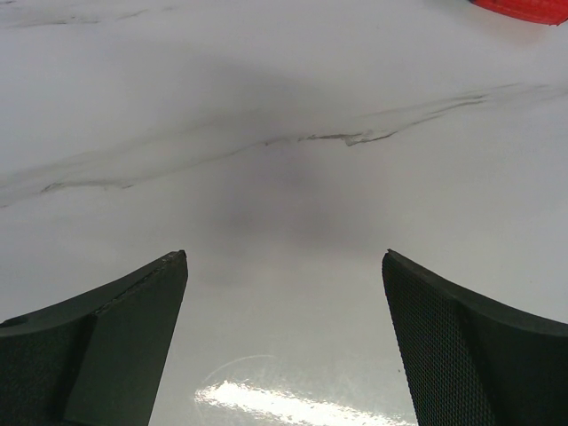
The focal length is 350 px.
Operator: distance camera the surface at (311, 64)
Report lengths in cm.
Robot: Roughly 20.7 cm.
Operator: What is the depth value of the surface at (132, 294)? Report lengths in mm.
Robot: Roughly 101 mm.
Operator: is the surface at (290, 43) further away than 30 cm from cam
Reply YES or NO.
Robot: NO.
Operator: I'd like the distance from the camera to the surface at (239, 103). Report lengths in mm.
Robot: Roughly 203 mm.
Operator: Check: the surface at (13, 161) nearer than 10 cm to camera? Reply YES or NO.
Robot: NO.
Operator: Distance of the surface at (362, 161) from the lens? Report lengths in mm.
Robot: Roughly 208 mm.
